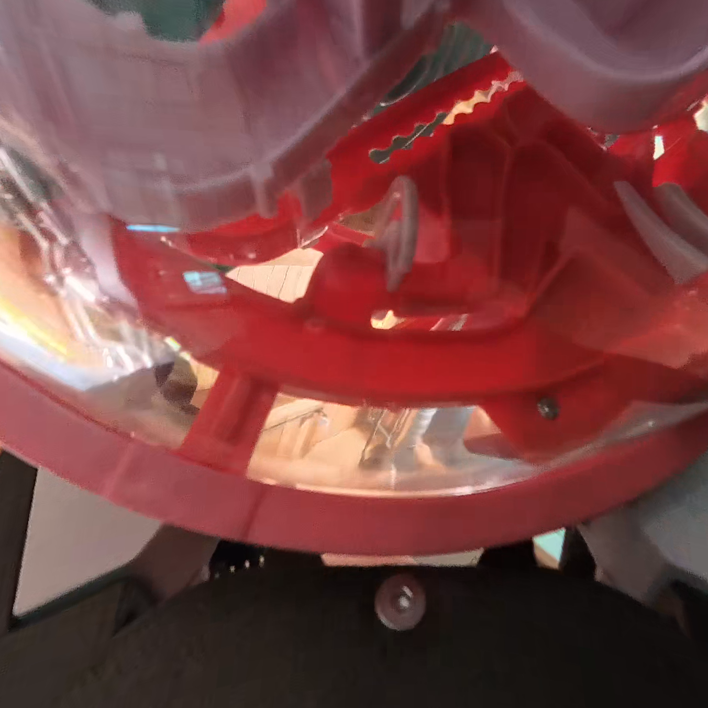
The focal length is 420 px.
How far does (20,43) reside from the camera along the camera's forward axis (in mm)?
42

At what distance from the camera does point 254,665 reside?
50 mm

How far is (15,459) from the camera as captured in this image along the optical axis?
8.0 centimetres

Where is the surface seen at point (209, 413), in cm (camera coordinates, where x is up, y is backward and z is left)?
(-0.7, -5.6, 1.7)

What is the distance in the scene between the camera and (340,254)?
0.180 ft

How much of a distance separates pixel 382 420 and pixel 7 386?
0.150ft

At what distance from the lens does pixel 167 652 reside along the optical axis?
0.052m

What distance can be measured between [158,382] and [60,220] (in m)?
0.021

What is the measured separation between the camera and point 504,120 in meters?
0.061

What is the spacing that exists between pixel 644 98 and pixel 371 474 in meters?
0.054

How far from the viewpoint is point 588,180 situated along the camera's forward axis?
0.057 meters

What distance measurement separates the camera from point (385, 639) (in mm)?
50

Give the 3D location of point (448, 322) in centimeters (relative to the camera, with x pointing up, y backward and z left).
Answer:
(0.5, -5.7, -1.3)

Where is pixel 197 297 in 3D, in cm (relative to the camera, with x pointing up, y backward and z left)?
(0.7, -5.3, 1.8)

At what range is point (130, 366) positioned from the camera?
0.058 meters

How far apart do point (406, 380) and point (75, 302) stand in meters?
0.042

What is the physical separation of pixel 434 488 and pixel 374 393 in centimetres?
1.5

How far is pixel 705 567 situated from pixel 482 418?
3.5cm
